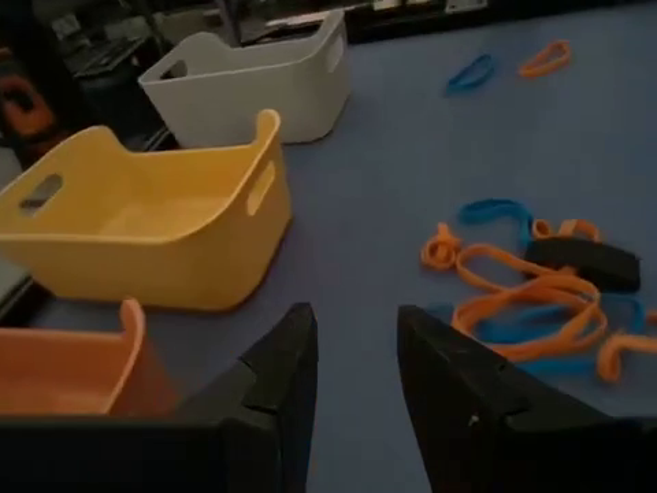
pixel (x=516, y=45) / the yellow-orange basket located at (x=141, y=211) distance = 428 millimeters
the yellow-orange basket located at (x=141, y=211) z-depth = 403 millimeters
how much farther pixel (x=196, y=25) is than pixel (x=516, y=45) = 3161 millimeters
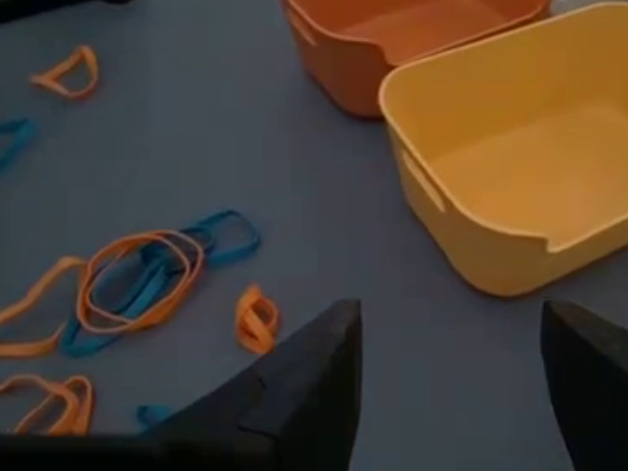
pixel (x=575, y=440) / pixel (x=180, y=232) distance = 304 millimeters
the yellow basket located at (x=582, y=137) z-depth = 375 millimeters
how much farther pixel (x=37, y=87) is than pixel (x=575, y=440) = 413 millimeters
